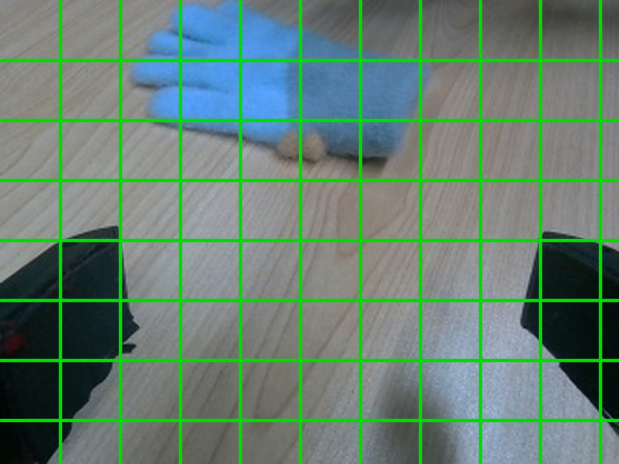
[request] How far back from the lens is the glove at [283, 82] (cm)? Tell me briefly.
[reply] Its depth is about 17.8 centimetres.
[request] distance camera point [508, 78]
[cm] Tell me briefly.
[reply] About 21.6 centimetres from the camera.
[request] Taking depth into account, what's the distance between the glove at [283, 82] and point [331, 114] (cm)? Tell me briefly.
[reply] About 3.1 centimetres apart.
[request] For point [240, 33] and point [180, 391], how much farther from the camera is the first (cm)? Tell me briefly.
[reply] Point [240, 33] sits 8.5 centimetres further back.
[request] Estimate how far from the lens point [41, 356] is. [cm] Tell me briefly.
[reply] Roughly 6.2 centimetres from the viewpoint.
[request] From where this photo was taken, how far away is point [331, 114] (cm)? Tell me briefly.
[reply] 16.3 centimetres.
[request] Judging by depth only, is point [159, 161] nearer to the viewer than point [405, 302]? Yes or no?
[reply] No.
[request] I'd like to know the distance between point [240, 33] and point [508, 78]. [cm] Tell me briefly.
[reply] Around 13.4 centimetres, point to point.
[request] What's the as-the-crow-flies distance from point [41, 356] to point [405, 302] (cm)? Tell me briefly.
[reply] Roughly 10.0 centimetres in a straight line.
